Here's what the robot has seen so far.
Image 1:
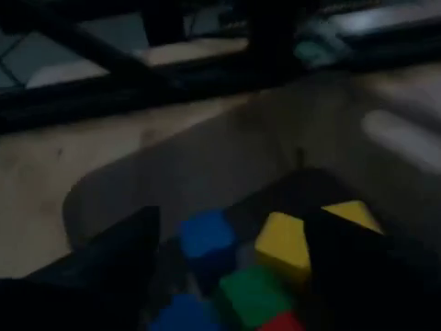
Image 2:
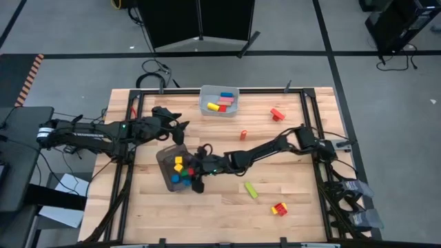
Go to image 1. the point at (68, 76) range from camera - 41.6 centimetres
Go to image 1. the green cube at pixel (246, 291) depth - 14.8 centimetres
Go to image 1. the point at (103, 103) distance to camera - 34.4 centimetres
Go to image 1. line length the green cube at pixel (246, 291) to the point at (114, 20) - 63.3 centimetres
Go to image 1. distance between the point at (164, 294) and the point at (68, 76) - 36.0 centimetres
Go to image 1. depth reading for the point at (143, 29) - 63.2 centimetres
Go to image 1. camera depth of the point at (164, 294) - 18.7 centimetres
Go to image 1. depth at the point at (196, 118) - 32.9 centimetres
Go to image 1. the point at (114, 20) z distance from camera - 60.9 centimetres
